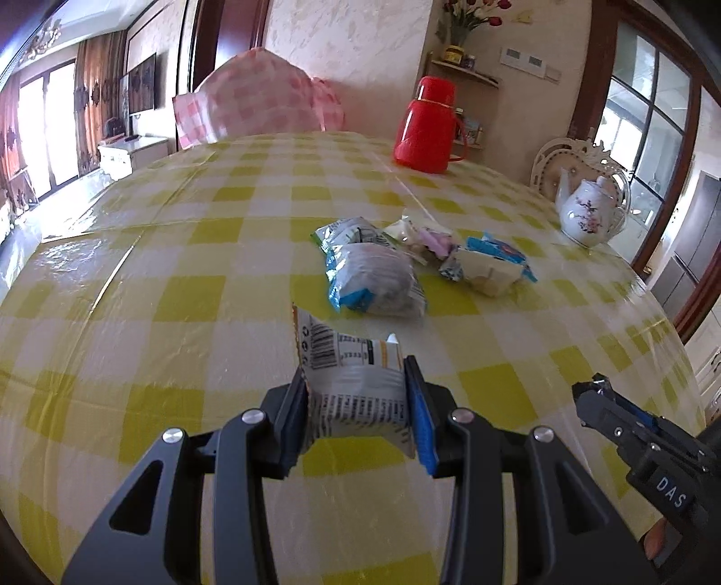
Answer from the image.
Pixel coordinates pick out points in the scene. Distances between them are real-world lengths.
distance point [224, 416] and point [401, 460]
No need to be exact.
Straight line: 10 centimetres.
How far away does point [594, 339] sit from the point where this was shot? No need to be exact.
The camera is 24 centimetres from point [594, 339].
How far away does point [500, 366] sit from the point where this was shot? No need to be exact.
20 centimetres, roughly.
